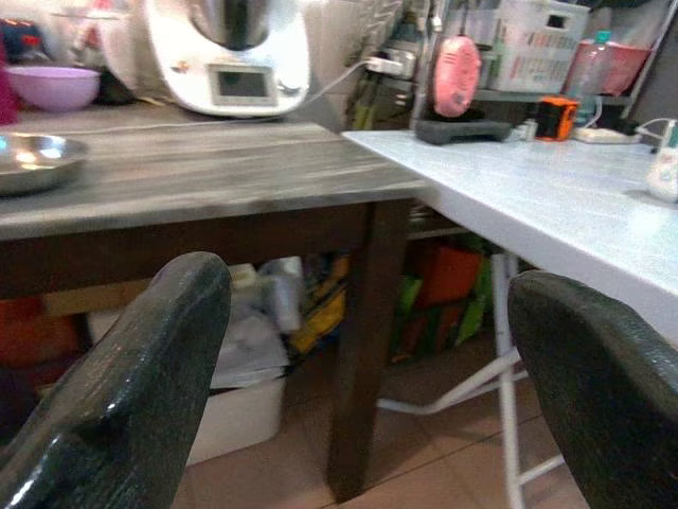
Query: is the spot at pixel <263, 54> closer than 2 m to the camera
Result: yes
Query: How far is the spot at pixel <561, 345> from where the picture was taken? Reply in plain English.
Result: The scene depth at the spot at pixel <561, 345> is 0.079 m.
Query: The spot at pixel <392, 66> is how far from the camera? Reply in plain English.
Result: The spot at pixel <392, 66> sits 0.927 m from the camera.
